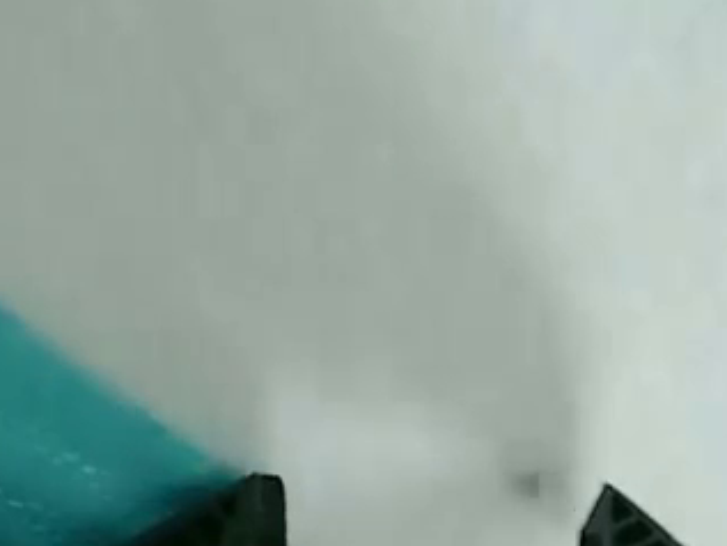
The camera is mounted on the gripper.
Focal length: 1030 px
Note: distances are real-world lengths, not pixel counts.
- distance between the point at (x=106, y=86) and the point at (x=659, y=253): 6.7 cm
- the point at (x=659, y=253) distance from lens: 12.6 cm
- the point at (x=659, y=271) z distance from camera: 12.7 cm
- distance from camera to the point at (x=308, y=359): 12.4 cm
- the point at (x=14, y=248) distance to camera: 11.9 cm
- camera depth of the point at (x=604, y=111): 12.3 cm
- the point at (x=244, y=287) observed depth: 12.2 cm
